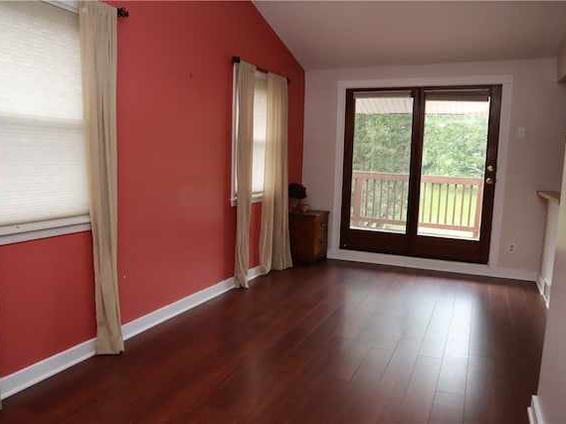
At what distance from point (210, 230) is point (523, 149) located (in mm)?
3175

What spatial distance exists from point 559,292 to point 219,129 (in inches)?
106

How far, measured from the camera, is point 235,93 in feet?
13.0

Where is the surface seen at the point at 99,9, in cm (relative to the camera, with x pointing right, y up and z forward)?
(-100, 110, 252)

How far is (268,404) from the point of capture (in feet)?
7.40

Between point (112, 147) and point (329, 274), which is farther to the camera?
point (329, 274)

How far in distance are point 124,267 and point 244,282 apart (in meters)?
1.40

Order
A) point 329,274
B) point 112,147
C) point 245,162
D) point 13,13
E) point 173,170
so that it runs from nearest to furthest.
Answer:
point 13,13
point 112,147
point 173,170
point 245,162
point 329,274

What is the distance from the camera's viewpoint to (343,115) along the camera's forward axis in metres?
5.36

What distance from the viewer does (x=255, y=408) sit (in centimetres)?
222

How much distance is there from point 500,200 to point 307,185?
209 centimetres

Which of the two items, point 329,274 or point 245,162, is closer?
point 245,162

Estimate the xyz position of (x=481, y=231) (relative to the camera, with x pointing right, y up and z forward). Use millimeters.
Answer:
(2081, -208, 4939)

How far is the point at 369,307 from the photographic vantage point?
12.4 ft

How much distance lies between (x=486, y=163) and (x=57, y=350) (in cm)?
424

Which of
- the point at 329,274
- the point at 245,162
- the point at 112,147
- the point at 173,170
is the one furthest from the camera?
the point at 329,274

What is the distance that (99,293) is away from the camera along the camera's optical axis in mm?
2674

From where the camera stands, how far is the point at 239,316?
3.45 meters

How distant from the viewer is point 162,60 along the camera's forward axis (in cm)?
312

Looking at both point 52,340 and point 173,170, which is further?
point 173,170

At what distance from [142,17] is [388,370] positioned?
102 inches

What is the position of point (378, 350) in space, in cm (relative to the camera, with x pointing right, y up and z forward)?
(60, -87, 294)

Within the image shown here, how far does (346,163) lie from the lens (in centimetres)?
542
